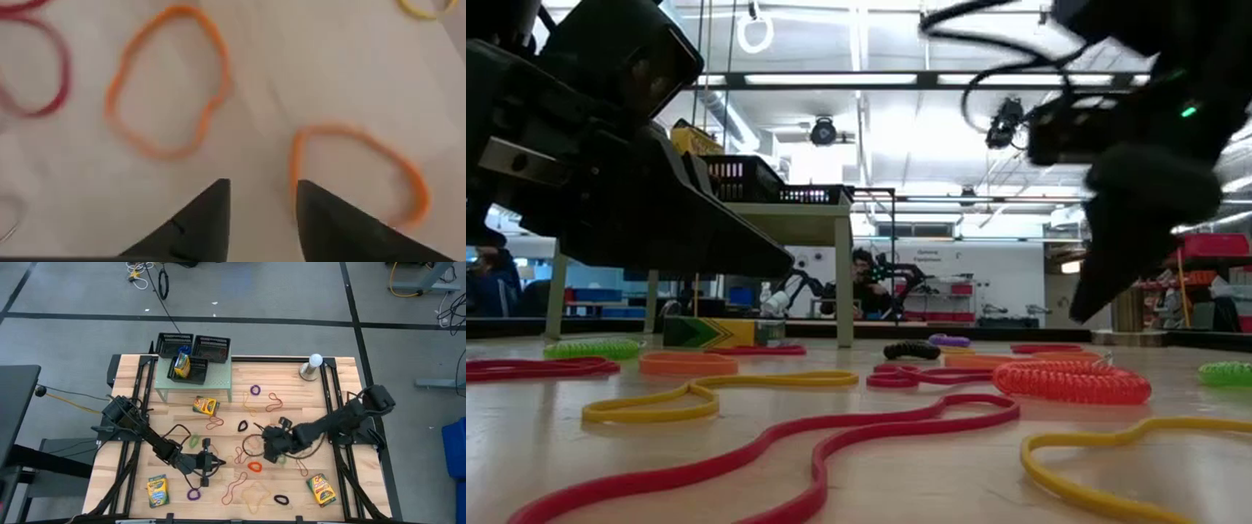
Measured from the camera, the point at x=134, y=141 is 5.4 inches away.
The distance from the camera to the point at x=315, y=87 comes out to 6.0 inches.
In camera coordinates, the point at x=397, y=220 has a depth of 5.8 inches.
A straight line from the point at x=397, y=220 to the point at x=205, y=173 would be 3.5 inches long.
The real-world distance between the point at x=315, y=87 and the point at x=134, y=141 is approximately 3.3 inches.
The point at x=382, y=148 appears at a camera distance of 6.0 inches.
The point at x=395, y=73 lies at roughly 6.2 inches from the camera.
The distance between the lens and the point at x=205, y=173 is 5.5 inches.
